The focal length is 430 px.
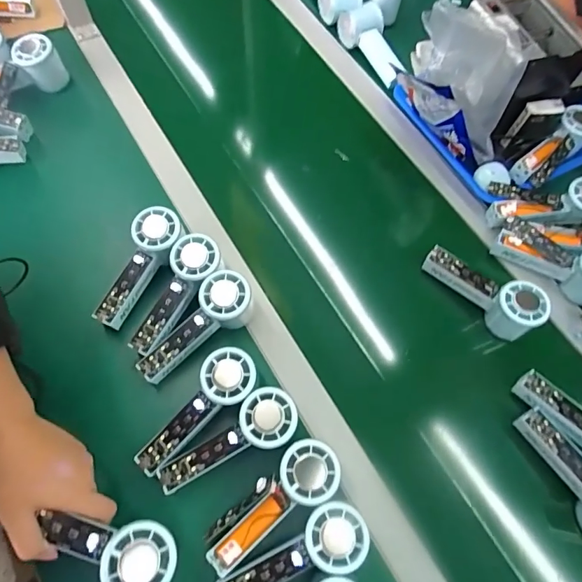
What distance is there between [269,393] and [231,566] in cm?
16.2

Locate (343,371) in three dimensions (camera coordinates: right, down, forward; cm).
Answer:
(12.8, 19.8, 104.9)

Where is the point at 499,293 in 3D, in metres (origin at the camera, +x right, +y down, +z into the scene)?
(0.251, 0.003, 0.514)

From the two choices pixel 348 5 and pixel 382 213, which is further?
pixel 382 213

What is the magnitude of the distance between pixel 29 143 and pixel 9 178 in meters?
0.060

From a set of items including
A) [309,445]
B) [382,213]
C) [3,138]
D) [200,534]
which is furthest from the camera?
[382,213]

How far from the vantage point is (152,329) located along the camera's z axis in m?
0.484

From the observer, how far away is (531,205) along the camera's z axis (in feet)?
1.906

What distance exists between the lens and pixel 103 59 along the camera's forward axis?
2.268 ft

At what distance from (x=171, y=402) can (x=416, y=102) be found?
1.705 feet

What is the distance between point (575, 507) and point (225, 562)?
0.378m

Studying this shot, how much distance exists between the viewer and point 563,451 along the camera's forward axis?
45.7 centimetres

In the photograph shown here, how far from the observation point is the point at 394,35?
783 millimetres

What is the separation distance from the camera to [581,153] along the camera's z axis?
63.9 cm

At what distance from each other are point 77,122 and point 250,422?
0.522 m

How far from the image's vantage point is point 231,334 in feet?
1.698

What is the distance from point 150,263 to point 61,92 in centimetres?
36.1

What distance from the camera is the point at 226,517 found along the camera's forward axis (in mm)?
421

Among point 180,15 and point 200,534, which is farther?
point 180,15

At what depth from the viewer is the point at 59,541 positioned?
351mm

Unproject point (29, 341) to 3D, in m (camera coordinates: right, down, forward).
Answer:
(-0.314, 0.061, 0.514)

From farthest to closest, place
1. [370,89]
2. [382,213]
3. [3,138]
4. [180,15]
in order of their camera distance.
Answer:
[180,15] > [382,213] > [370,89] > [3,138]
